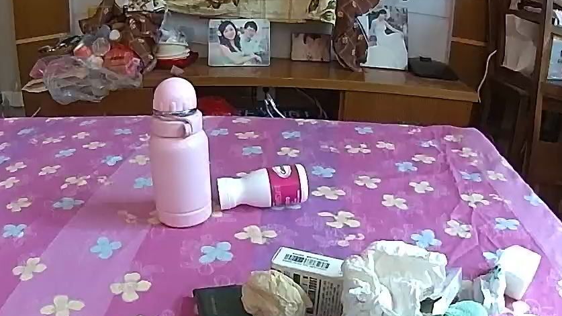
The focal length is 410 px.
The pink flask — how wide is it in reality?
about 2.5 inches
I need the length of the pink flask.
about 6.7 inches
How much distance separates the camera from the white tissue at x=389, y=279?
about 11.5 inches
